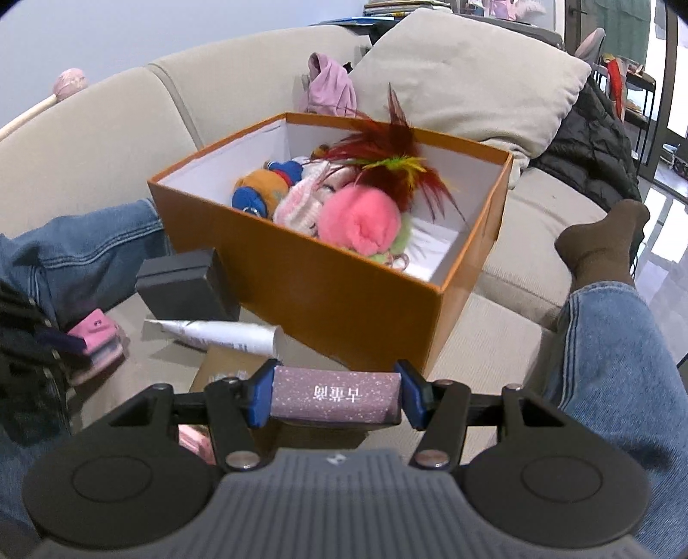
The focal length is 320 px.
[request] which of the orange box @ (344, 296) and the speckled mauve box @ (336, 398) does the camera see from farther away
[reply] The orange box.
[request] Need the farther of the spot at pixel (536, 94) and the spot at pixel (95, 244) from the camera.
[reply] The spot at pixel (536, 94).
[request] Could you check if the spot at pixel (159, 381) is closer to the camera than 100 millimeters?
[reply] No.
